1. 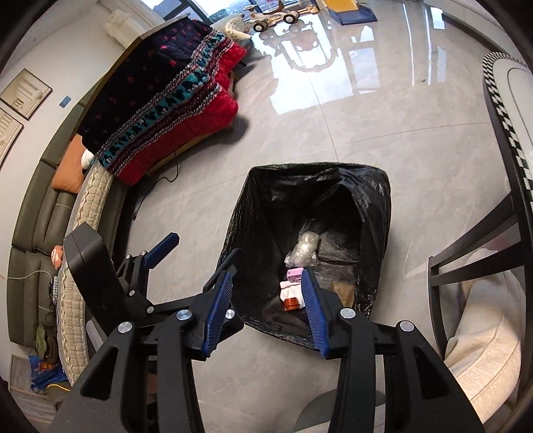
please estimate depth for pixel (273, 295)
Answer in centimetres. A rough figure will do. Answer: 53 cm.
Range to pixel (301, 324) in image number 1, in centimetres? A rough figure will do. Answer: 39 cm.
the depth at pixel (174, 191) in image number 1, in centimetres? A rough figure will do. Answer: 101 cm.
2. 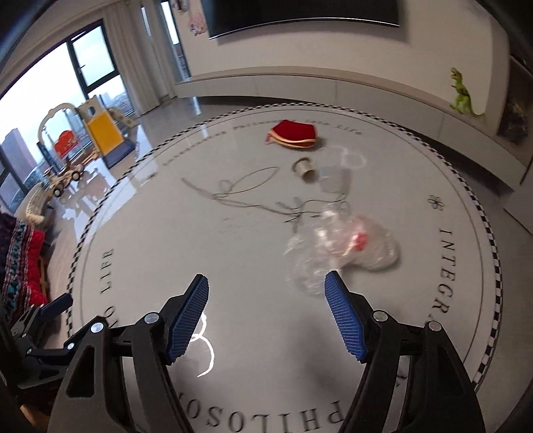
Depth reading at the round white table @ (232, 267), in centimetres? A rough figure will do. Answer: 22 cm.
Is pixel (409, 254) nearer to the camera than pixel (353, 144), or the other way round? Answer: Pixel (409, 254).
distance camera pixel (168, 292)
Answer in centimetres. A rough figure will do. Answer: 21 cm.
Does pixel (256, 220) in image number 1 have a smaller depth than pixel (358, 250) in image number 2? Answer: No.
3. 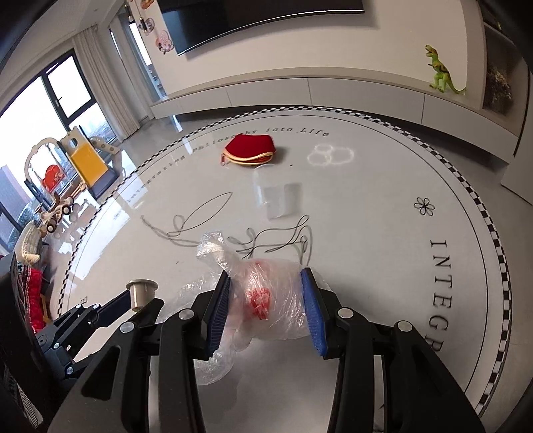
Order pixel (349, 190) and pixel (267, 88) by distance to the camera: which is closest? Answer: Pixel (349, 190).
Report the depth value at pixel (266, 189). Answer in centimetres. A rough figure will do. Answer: 28 cm.
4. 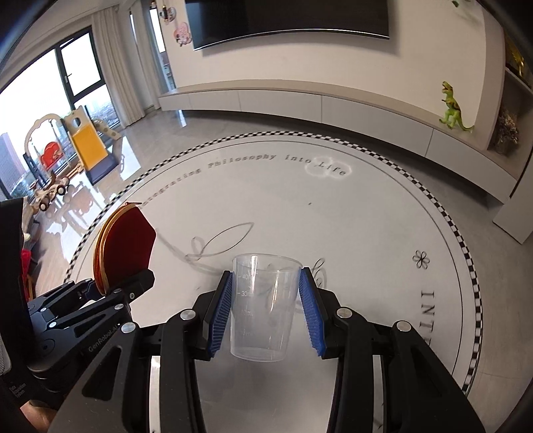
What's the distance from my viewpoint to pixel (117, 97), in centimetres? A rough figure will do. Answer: 206 cm.
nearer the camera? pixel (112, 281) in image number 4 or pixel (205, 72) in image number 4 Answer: Pixel (112, 281) in image number 4.
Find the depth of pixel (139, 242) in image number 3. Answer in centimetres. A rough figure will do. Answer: 27 cm.
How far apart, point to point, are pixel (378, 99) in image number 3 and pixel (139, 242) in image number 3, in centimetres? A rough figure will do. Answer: 113 cm.
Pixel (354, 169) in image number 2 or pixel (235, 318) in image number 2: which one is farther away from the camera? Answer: Pixel (354, 169) in image number 2.
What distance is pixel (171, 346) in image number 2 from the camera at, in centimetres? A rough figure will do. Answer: 6 cm.
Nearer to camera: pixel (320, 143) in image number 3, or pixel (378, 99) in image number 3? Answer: Pixel (320, 143) in image number 3.
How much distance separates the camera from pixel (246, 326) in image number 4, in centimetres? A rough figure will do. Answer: 12 cm.
